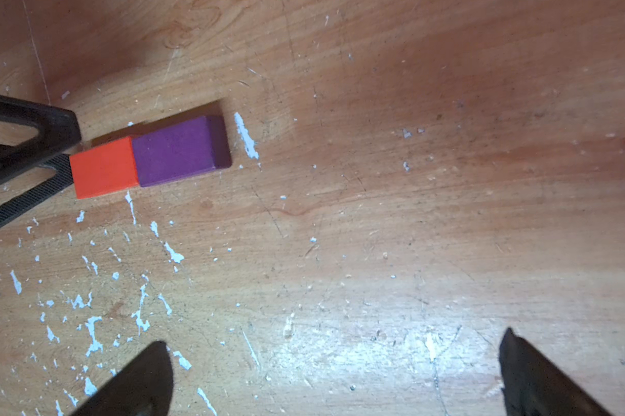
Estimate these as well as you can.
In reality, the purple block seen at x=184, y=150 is 2.9 cm wide.
